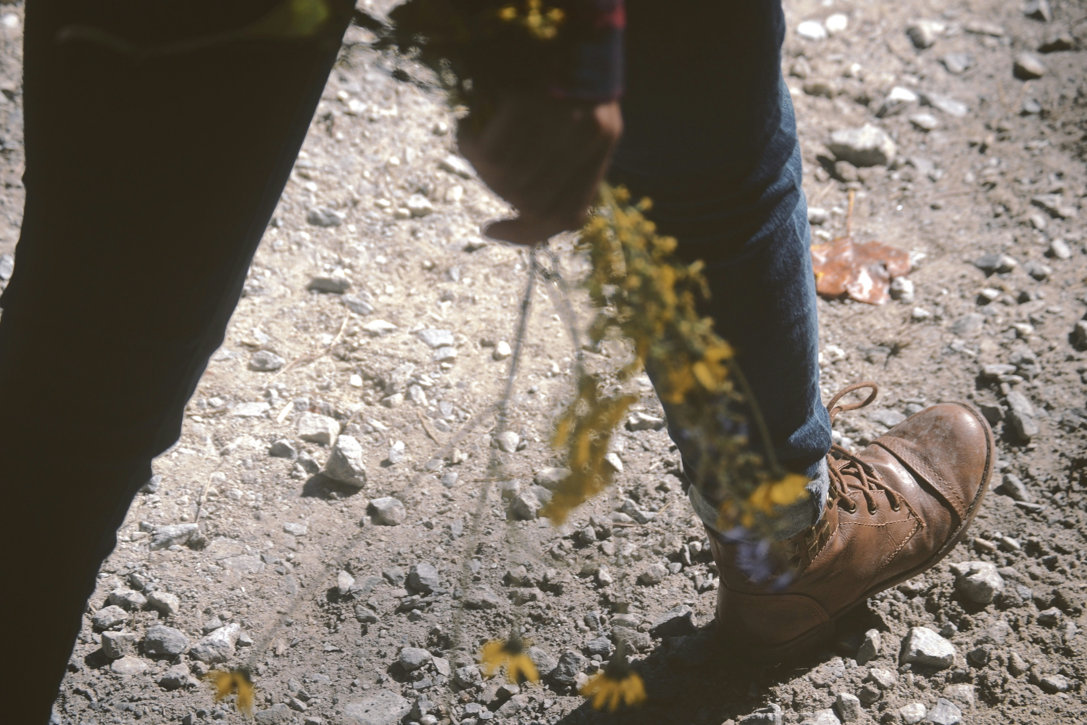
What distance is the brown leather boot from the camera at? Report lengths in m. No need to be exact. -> I'd estimate 0.74 m.
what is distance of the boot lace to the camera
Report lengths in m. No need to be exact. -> Roughly 0.79 m.
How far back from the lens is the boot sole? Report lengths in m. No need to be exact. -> About 0.76 m.
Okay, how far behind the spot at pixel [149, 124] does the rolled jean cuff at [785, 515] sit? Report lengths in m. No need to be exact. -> My estimate is 0.16 m.
